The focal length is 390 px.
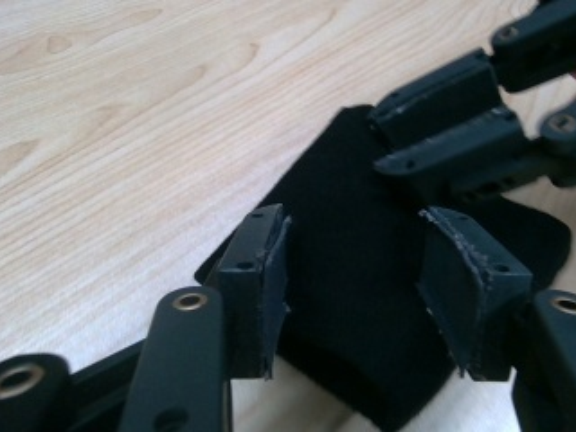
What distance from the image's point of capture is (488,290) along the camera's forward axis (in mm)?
66

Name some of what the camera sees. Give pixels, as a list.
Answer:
- black cloth (359, 270)

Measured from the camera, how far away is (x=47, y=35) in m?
0.209

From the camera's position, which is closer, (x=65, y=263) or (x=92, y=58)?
(x=65, y=263)

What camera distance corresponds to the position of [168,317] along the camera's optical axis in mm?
65

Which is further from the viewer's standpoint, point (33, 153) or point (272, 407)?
point (33, 153)

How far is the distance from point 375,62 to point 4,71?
0.182 metres

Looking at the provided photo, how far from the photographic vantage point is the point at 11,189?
0.153m

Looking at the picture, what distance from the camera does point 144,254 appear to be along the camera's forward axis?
140 millimetres

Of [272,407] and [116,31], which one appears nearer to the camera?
[272,407]

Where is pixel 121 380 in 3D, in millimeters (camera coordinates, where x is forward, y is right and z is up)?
(65, -27, -27)

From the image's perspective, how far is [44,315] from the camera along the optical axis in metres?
0.126

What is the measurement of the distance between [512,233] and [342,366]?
8.5 cm

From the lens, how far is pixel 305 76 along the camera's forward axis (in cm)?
20.2

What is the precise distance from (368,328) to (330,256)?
0.071 feet

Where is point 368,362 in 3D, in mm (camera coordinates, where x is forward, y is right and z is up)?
(98, 20, -37)

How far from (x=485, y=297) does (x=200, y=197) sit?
4.48 inches

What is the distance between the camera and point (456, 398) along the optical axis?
116 mm
